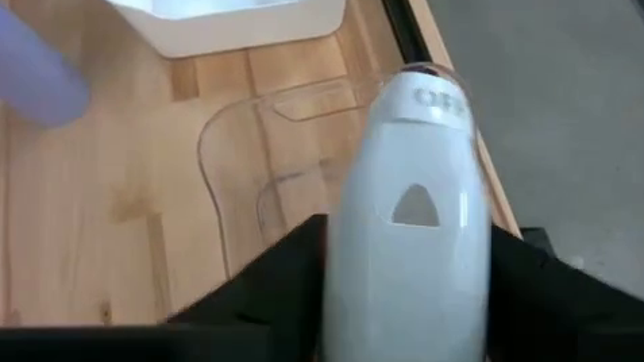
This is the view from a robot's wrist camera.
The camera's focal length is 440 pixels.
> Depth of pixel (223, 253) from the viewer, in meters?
about 0.347 m
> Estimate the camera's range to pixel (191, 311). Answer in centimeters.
about 6.5 cm
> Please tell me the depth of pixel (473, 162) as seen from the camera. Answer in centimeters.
about 7.8 cm
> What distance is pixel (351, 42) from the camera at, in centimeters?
about 40.1 cm
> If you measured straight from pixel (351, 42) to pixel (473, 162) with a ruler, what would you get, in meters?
about 0.347 m
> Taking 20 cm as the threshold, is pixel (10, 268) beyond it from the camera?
yep
